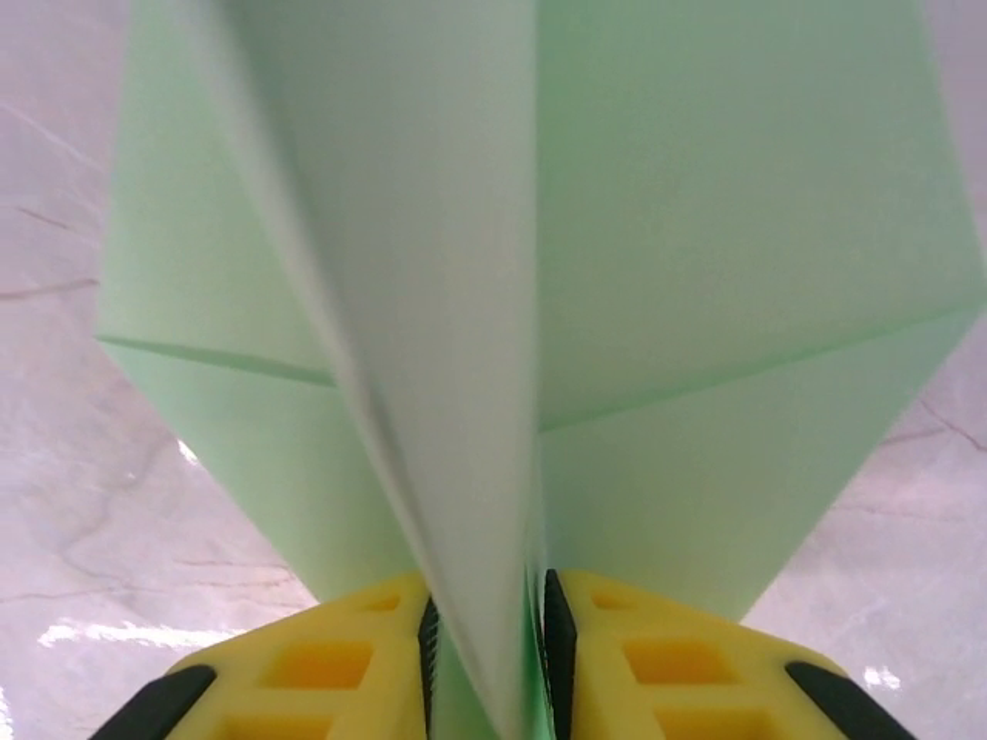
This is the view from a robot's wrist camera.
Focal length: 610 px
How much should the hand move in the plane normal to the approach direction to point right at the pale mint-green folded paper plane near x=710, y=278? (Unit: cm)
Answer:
2.9 cm to the right, then 4.8 cm up
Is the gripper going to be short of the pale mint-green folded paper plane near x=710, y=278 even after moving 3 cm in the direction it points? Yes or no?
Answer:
No
